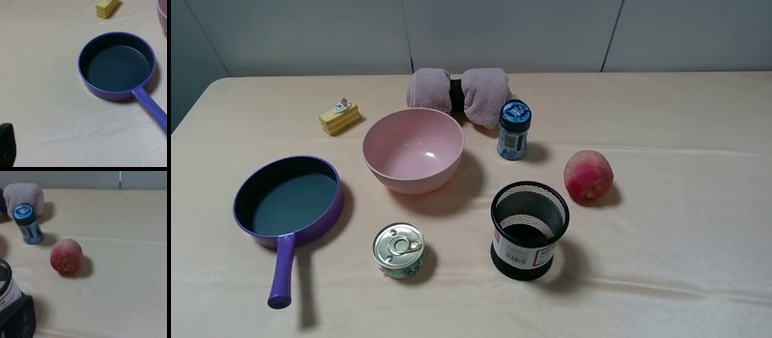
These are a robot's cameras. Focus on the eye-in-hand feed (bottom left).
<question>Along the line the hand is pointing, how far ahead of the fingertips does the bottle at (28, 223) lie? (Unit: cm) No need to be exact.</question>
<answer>Close to 36 cm.</answer>
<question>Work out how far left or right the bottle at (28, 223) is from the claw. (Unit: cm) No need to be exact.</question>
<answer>Probably 18 cm left.</answer>
